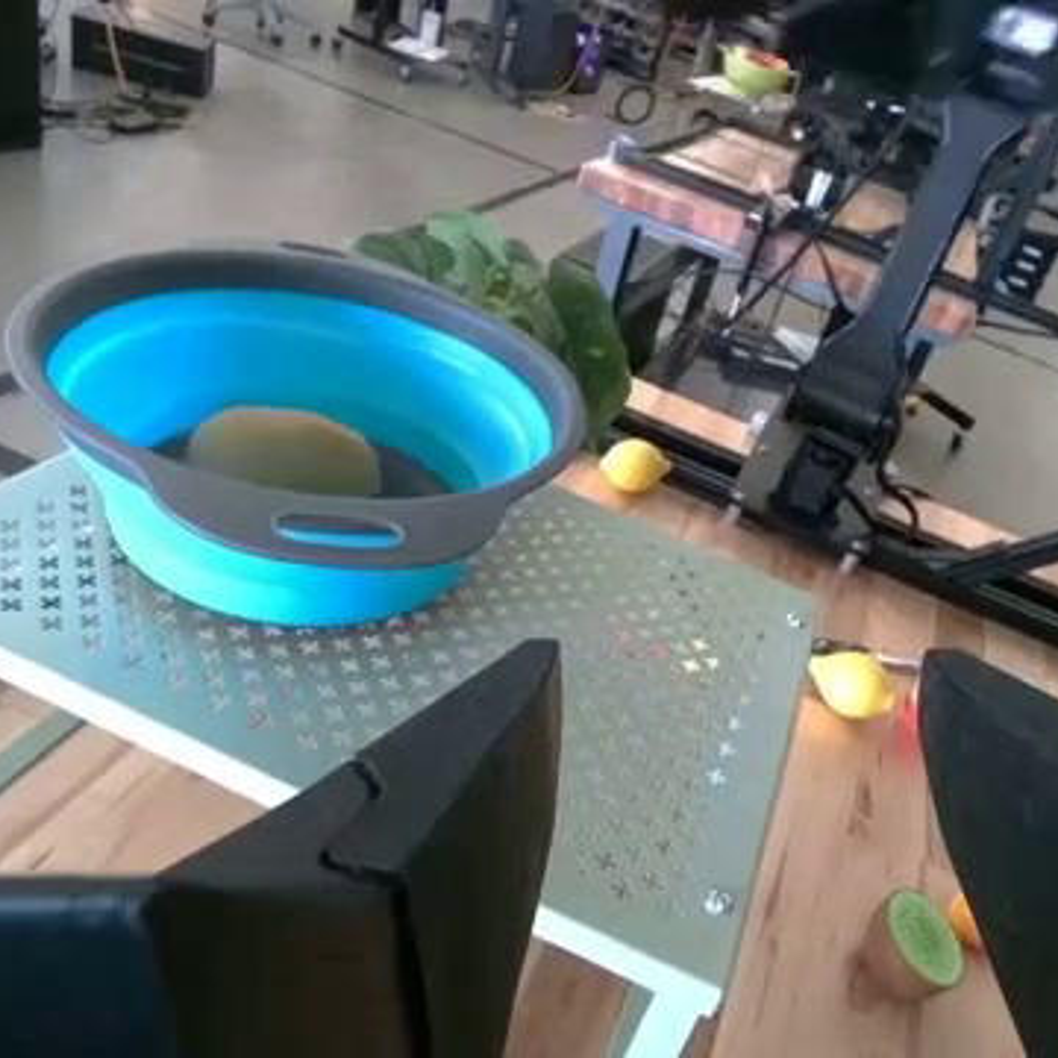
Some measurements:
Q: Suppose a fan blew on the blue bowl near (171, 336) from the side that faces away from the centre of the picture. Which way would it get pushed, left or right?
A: right
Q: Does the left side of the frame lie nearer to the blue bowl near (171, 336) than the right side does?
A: yes
